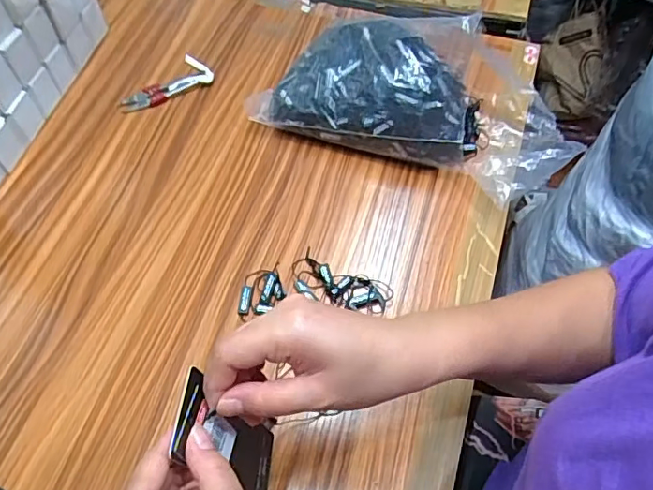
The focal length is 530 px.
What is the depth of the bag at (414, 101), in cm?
54.7
